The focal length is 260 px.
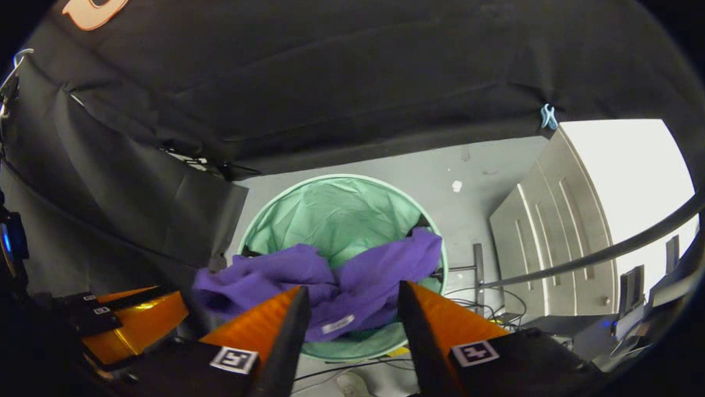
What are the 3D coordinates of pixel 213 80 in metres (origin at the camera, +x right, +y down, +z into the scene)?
(-0.425, -0.406, 0.594)

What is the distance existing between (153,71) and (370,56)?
680mm

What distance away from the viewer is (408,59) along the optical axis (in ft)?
2.073

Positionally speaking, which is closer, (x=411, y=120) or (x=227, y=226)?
(x=411, y=120)

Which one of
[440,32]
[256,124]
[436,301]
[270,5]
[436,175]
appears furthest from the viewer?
[436,175]

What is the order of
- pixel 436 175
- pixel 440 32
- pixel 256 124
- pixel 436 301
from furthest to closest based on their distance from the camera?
pixel 436 175
pixel 256 124
pixel 440 32
pixel 436 301

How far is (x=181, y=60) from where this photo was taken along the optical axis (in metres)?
0.480

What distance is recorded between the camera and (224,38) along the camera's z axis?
0.459 m

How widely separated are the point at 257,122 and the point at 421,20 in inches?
27.01

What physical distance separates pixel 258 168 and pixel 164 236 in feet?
2.056

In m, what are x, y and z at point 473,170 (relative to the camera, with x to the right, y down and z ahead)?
(0.546, -0.136, 1.021)

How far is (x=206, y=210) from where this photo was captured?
1.052 meters

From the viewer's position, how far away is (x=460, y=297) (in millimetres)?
766

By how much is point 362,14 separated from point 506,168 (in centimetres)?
92.7

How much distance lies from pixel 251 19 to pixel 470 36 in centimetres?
61.9

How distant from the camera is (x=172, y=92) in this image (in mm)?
589

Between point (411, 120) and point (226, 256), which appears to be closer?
point (411, 120)

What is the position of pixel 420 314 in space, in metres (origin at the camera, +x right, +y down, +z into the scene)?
(0.035, 0.068, 0.112)

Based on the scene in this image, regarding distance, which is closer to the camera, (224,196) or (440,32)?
(440,32)

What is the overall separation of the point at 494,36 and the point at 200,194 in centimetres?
137.9

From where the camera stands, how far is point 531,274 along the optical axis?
0.393m

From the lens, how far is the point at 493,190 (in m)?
0.948

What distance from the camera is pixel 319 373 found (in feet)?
2.234
